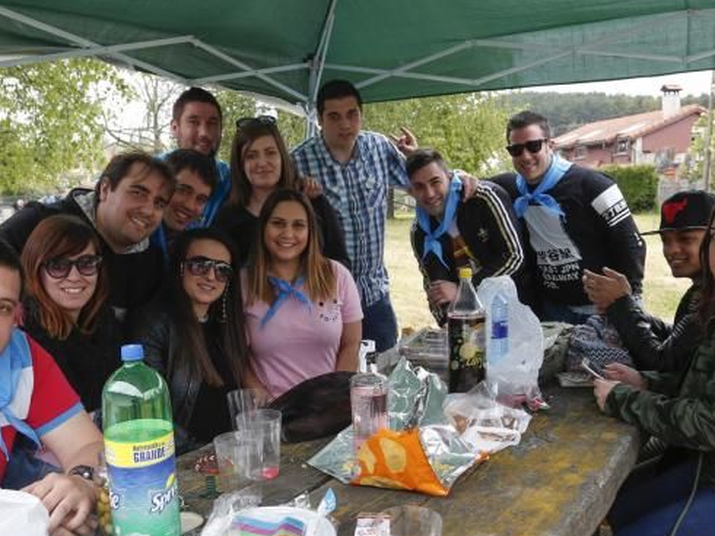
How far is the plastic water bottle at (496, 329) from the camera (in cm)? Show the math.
Endpoints: (498, 294), (497, 363)
Physical size ≈ 25.0 cm
Apparent size = √((498 - 497)² + (363 - 294)²) = 69 px
Focal length ≈ 720 px
Distance from the camera = focal length × physical size / apparent size = 720 × 25.0 / 69 = 260.9 cm
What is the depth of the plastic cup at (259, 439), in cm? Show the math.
Endpoints: (259, 407), (259, 480)
Physical size ≈ 20.0 cm
Apparent size = 480 - 407 = 73 px
Distance from the camera = focal length × physical size / apparent size = 720 × 20.0 / 73 = 197.3 cm
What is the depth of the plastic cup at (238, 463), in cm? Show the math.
Endpoints: (232, 431), (232, 489)
Physical size ≈ 15.9 cm
Apparent size = 489 - 431 = 58 px
Distance from the camera = focal length × physical size / apparent size = 720 × 15.9 / 58 = 197.4 cm
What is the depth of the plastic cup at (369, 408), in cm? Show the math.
Endpoints: (355, 374), (357, 454)
Physical size ≈ 23.1 cm
Apparent size = √((357 - 355)² + (454 - 374)²) = 80 px
Distance from the camera = focal length × physical size / apparent size = 720 × 23.1 / 80 = 207.9 cm
